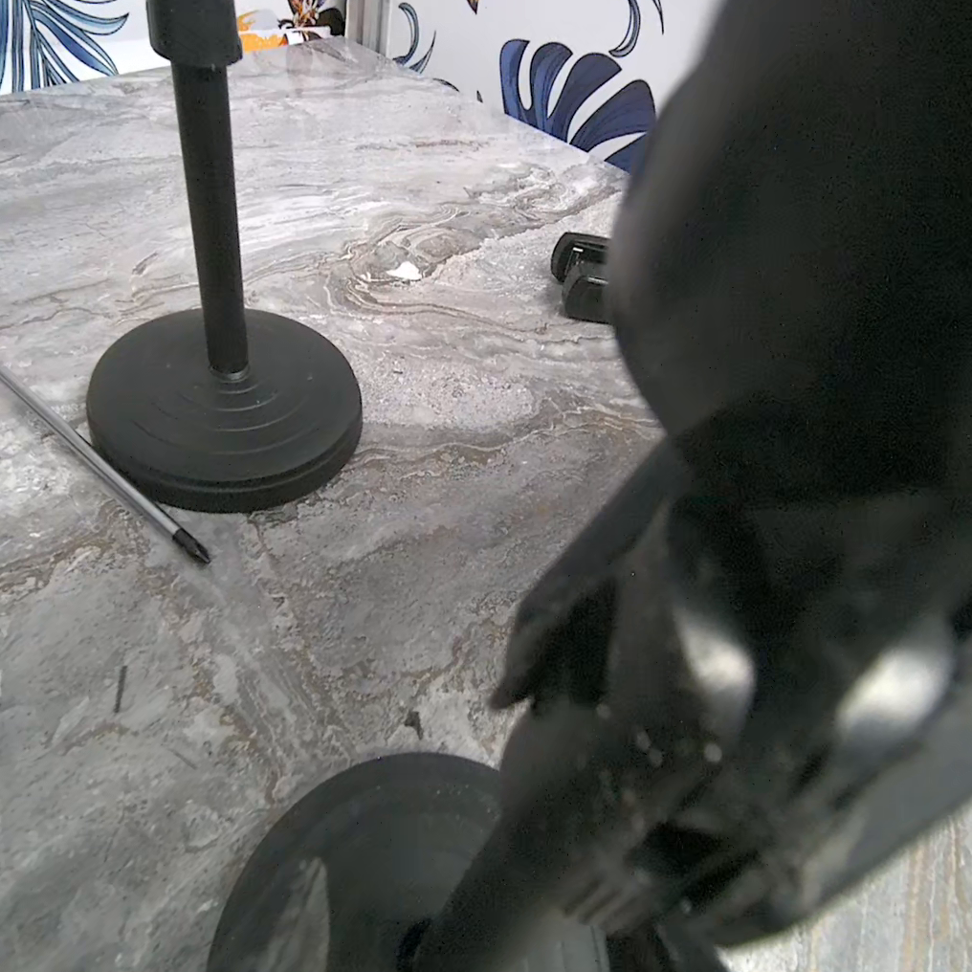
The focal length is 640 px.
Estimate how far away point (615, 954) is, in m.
0.094
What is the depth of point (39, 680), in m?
0.199
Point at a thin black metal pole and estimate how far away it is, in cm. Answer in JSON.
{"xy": [200, 84], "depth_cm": 19.1}
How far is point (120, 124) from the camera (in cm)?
43.3
